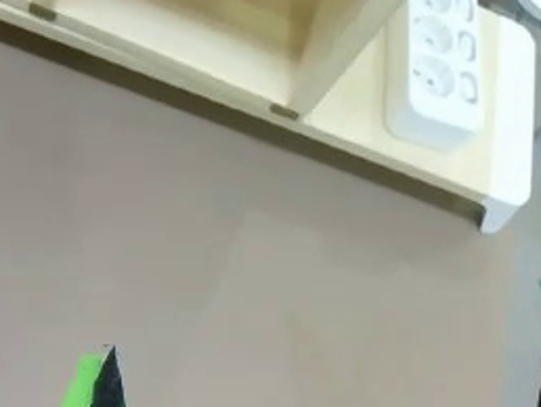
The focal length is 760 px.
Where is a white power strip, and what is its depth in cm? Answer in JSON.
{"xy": [435, 84], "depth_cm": 58.0}
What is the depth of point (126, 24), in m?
0.522
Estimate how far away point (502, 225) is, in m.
0.651
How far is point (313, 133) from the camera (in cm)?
57.7
